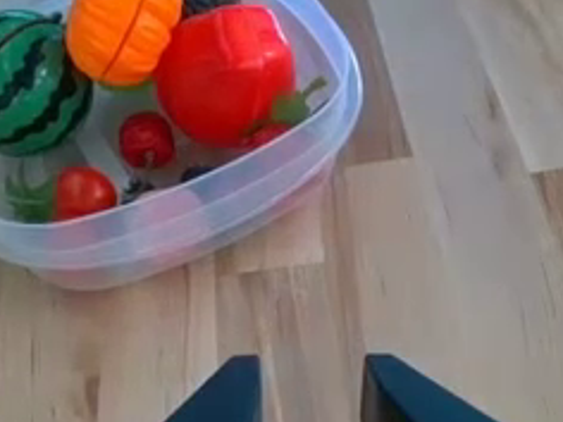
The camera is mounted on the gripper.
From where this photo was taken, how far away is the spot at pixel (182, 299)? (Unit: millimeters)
290
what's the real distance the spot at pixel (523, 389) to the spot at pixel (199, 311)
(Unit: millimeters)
116
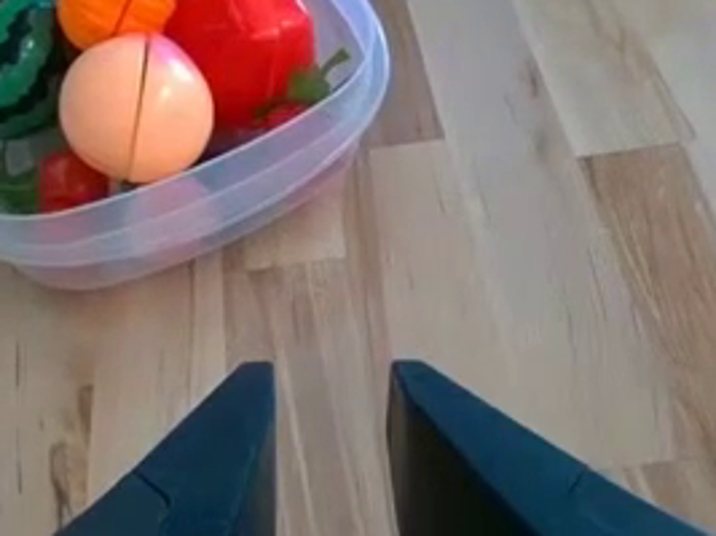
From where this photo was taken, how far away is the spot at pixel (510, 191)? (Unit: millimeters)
311
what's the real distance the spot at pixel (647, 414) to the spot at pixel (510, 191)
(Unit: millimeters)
92
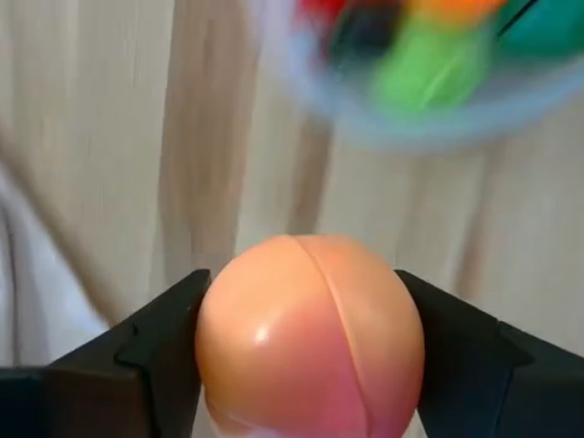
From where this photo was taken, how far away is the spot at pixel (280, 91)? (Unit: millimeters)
200
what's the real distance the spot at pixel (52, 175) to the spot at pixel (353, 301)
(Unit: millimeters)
175
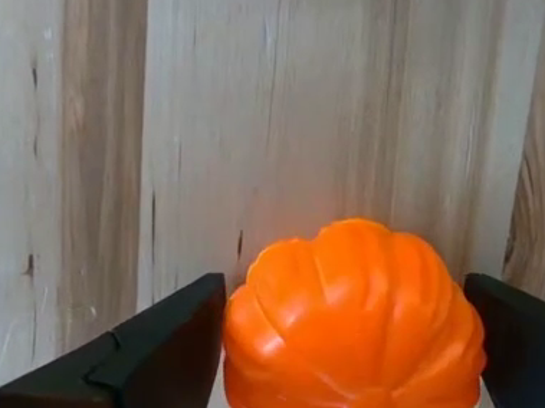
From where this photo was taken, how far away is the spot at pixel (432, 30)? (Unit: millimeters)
104
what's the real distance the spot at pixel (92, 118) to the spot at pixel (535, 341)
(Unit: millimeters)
101
